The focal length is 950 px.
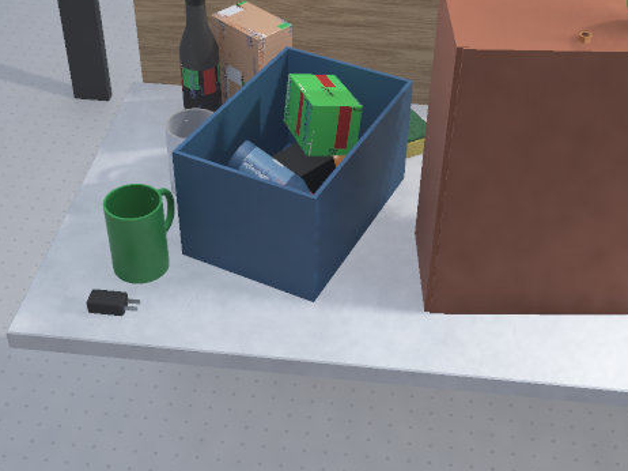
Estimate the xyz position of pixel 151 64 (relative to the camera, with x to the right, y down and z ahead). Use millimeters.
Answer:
(-289, -304, 1704)

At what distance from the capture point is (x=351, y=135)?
1268 mm

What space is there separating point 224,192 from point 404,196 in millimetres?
324

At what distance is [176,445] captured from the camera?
195.5cm

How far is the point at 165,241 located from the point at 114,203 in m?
0.081

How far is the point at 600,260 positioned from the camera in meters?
1.157

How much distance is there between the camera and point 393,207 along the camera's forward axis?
1.381 m

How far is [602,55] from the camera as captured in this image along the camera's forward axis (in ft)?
3.189

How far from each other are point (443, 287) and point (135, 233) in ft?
1.283

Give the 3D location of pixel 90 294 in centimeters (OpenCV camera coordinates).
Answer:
(-28.1, 7.4, 120.8)

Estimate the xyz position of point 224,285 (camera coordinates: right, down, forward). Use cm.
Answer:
(-11.6, 6.5, 125.3)

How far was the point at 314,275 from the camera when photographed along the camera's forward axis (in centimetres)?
120.1

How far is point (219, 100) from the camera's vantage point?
1.495m

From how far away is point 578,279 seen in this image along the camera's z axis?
1.178 m

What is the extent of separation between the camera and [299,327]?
3.927 feet
